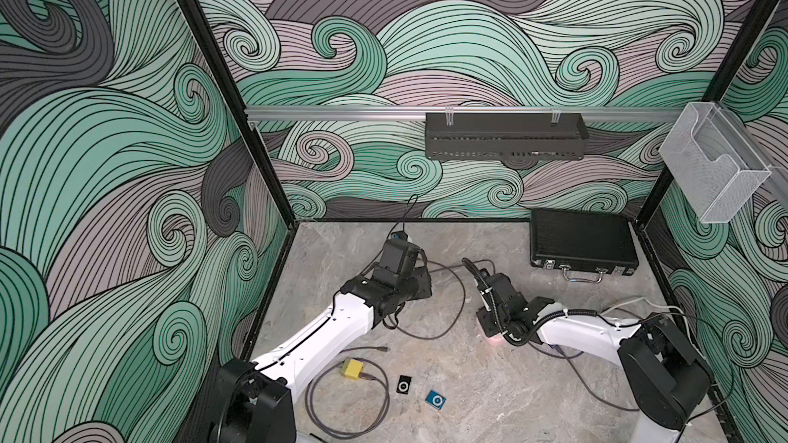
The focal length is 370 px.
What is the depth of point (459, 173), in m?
1.143
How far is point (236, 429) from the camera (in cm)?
44.1
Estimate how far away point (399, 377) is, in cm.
88.8
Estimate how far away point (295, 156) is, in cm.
109.9
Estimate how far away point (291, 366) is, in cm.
45.4
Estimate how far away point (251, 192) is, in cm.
105.1
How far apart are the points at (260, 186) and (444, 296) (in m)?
0.635
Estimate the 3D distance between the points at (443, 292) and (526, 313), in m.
0.415
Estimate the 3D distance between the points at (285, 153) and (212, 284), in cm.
42.8
